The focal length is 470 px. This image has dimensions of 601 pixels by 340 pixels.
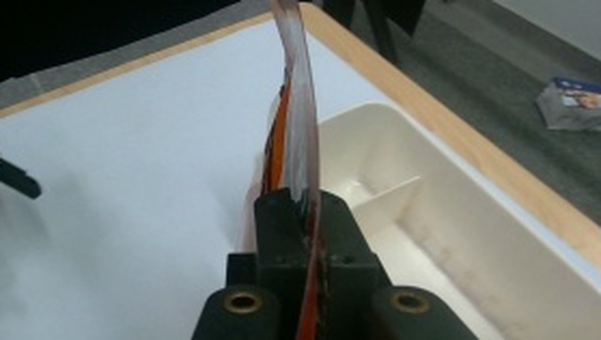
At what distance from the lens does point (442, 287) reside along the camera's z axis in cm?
38.5

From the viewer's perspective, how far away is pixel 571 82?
151.6cm

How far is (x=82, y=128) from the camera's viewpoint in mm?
471

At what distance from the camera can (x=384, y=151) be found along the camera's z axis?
1.360 ft

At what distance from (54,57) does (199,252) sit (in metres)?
1.046

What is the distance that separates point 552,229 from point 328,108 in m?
0.247

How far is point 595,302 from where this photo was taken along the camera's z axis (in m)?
0.298

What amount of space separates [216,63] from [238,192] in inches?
7.57

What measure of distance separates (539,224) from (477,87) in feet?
4.173

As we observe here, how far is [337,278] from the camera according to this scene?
7.6 cm

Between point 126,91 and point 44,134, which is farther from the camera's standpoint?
point 126,91

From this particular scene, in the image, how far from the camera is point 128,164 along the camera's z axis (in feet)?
1.465

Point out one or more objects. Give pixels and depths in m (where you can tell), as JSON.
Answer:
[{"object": "tray", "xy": [490, 287], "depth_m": 0.362}, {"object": "packet", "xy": [296, 104]}]

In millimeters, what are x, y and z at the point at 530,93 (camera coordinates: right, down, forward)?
(744, -246, 1616)

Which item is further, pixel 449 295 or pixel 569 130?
pixel 569 130

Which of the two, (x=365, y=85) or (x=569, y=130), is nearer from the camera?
(x=365, y=85)

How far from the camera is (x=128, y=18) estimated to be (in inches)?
49.70

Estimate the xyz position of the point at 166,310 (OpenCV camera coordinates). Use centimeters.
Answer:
(-10.6, 11.1, 35.6)
